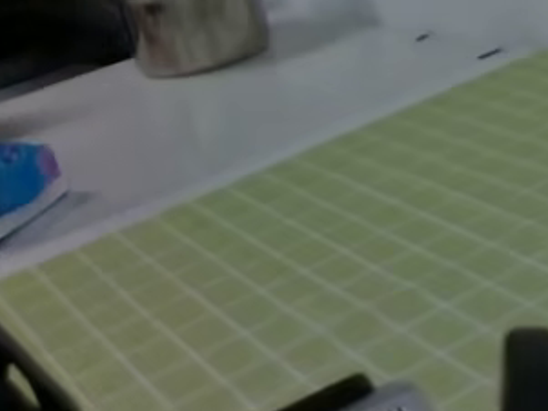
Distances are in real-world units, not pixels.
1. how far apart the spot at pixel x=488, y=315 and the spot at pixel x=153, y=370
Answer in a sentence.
The actual distance between the spot at pixel x=488, y=315 and the spot at pixel x=153, y=370 is close to 23.6 cm.
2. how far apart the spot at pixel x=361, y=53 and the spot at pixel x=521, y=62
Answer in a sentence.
The actual distance between the spot at pixel x=361, y=53 and the spot at pixel x=521, y=62 is close to 27.9 cm.
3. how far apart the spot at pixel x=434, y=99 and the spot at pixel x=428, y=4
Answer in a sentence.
The actual distance between the spot at pixel x=434, y=99 and the spot at pixel x=428, y=4 is close to 29.5 cm.
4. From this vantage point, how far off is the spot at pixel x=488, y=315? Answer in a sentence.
Measured from the camera, the spot at pixel x=488, y=315 is 74.7 cm away.
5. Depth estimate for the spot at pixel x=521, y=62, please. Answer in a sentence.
Relative to the camera, the spot at pixel x=521, y=62 sits at a depth of 121.5 cm.
